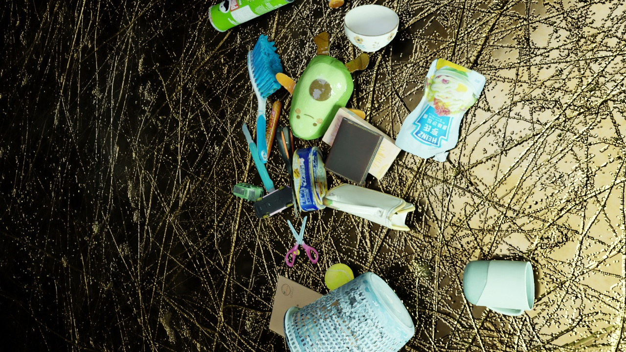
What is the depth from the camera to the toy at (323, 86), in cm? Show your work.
Edge pixels: (363, 52), (298, 137)
True span parallel to the image plane ≈ 24.1 cm
Apparent span = √((363 - 298)² + (137 - 52)²) = 107 px
Focal length ≈ 450 px
Distance = focal length · true span / apparent span = 450 · 24.1 / 107 = 101.4 cm
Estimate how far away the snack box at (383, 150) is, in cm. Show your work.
Edge pixels: (331, 121), (391, 163)
True span parallel to the image plane ≈ 15.8 cm
Apparent span = √((391 - 331)² + (163 - 121)²) = 73 px
Distance = focal length · true span / apparent span = 450 · 15.8 / 73 = 97.4 cm
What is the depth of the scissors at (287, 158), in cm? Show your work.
Edge pixels: (284, 126), (297, 217)
True span parallel to the image plane ≈ 21.5 cm
Apparent span = √((297 - 284)² + (217 - 126)²) = 92 px
Distance = focal length · true span / apparent span = 450 · 21.5 / 92 = 105.2 cm
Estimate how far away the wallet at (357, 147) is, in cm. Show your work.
Edge pixels: (364, 126), (339, 176)
True span parallel to the image plane ≈ 11.8 cm
Apparent span = √((364 - 339)² + (176 - 126)²) = 56 px
Distance = focal length · true span / apparent span = 450 · 11.8 / 56 = 94.8 cm
